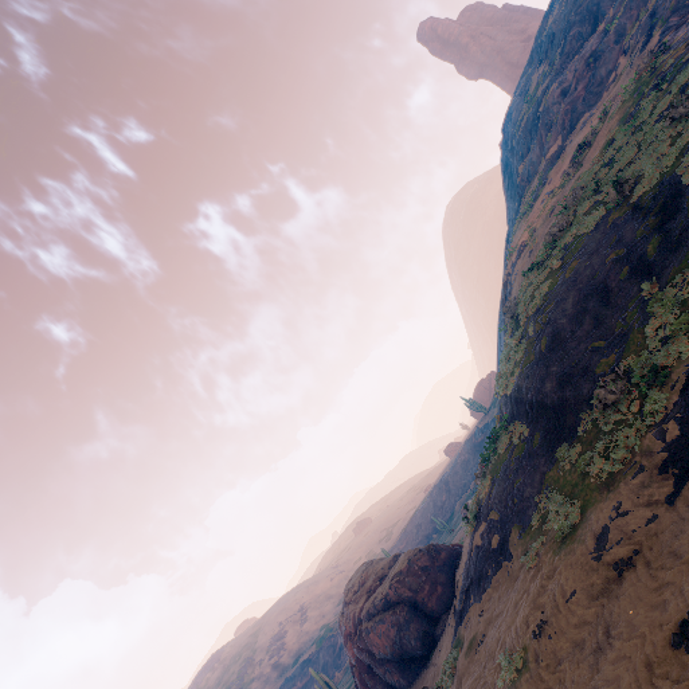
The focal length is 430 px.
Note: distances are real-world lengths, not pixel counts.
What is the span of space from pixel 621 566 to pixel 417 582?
12.9 meters

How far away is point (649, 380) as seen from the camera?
10.3 metres

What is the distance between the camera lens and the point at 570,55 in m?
38.9

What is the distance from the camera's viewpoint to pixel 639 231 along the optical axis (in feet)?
44.4

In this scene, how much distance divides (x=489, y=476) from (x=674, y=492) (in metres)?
8.42

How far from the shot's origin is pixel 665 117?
16.2 m

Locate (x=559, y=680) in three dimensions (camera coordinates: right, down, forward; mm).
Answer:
(4061, 6339, 8013)

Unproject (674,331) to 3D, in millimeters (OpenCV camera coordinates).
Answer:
(8012, -311, 10467)

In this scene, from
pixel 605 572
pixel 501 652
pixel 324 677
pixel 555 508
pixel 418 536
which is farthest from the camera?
pixel 418 536

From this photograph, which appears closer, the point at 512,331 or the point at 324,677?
the point at 512,331

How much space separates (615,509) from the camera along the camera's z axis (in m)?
9.28

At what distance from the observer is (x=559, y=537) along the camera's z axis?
35.1 ft

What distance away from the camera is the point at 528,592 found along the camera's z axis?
1081 cm

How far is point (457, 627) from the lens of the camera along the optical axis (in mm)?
15465

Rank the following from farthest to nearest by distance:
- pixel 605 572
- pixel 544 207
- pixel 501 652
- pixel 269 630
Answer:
1. pixel 269 630
2. pixel 544 207
3. pixel 501 652
4. pixel 605 572

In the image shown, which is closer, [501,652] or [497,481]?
[501,652]

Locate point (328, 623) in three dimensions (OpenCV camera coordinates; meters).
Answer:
(-2.30, 41.33, 62.70)

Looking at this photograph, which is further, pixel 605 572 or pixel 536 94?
pixel 536 94

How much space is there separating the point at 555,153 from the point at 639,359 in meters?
29.4

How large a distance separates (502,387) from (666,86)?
13937mm

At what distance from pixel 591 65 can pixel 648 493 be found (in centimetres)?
3699

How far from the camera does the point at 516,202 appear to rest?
180ft

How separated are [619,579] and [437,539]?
56058 millimetres
